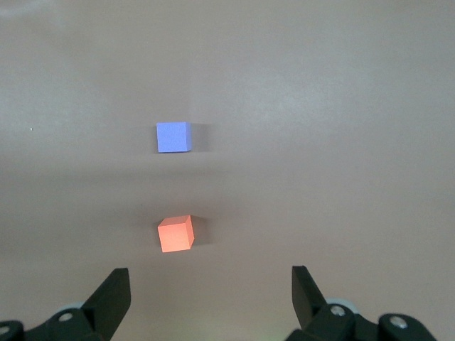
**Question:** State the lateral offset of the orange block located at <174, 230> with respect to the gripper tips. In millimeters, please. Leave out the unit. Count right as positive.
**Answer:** -103

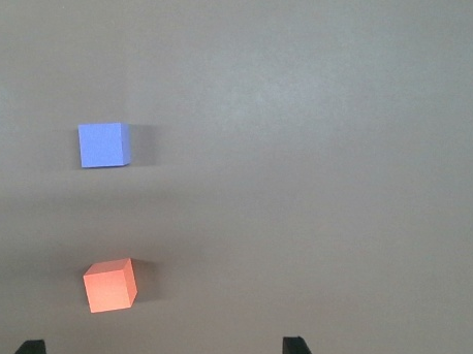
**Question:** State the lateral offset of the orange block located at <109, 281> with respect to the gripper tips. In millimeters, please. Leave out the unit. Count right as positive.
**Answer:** -106

